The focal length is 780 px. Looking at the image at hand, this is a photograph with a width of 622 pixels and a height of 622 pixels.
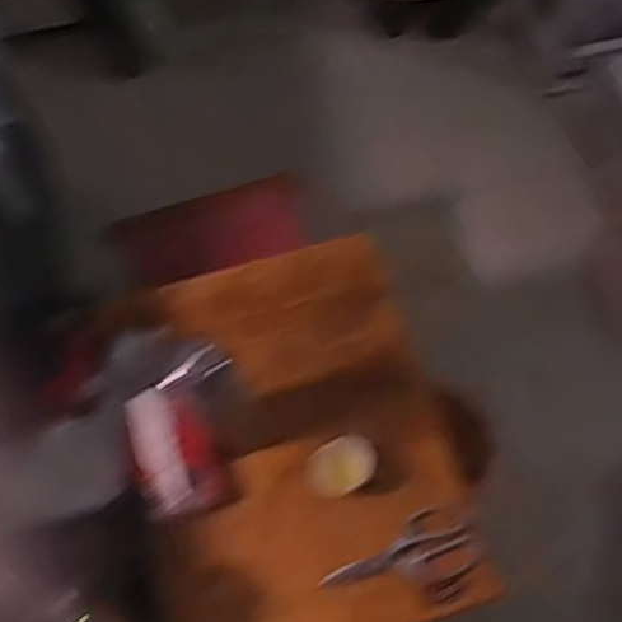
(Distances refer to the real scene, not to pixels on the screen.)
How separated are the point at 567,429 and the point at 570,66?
1274 millimetres

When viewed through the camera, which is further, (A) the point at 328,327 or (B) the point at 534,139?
(B) the point at 534,139

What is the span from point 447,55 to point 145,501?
152.0 centimetres

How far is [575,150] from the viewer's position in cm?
201.6

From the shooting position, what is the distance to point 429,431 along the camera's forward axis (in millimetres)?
1151

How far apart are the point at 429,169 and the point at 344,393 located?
131.1 cm

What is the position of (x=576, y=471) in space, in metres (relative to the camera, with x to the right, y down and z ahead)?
(0.529, 0.319, 1.494)

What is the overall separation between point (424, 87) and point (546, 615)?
1.395 meters

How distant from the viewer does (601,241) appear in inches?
81.49

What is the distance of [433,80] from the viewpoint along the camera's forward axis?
2.122 m

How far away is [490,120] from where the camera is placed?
6.984ft

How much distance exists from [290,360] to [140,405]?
0.321 meters

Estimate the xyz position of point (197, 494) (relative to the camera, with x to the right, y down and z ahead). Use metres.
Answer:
(-0.148, 0.243, 1.045)

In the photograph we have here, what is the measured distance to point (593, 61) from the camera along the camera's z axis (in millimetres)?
2172

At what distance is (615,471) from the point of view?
1508mm

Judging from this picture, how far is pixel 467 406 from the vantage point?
1471 mm

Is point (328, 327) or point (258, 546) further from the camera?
point (328, 327)

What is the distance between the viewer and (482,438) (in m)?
1.482

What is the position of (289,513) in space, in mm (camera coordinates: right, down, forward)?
(-29, 276, 1060)

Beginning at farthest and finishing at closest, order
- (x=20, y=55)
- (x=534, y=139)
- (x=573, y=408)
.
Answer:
(x=534, y=139)
(x=20, y=55)
(x=573, y=408)

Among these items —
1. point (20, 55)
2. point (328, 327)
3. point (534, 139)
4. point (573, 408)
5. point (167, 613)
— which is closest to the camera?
point (167, 613)

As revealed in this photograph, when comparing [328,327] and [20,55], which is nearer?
[328,327]

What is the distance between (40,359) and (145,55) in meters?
1.445
